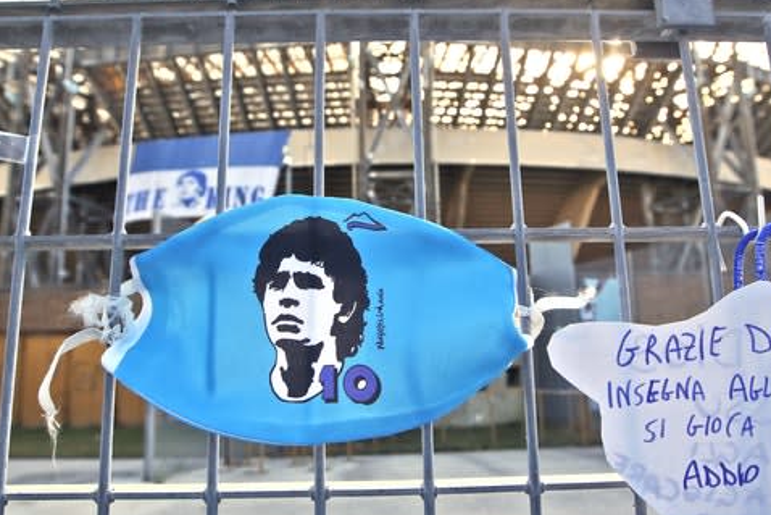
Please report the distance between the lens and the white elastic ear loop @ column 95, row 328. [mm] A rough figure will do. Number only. 366
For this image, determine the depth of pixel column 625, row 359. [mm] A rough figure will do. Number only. 352
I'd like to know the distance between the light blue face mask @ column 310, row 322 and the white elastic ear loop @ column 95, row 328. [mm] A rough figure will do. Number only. 110
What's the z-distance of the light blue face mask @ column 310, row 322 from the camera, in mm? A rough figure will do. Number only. 373
